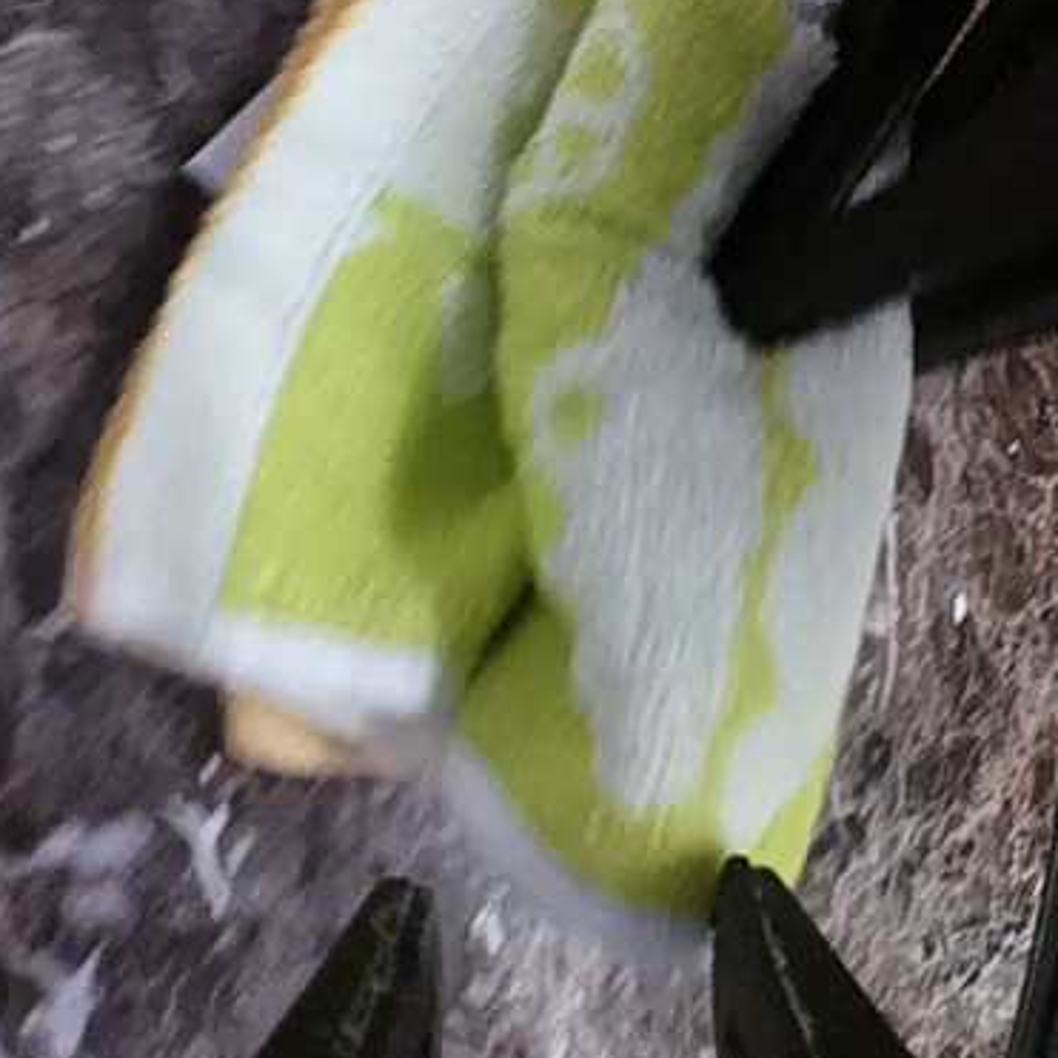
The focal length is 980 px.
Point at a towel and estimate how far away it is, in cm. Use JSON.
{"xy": [454, 486], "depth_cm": 10.7}
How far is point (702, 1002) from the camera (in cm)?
15.1
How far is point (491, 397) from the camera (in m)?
0.109
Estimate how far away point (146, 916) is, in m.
0.115
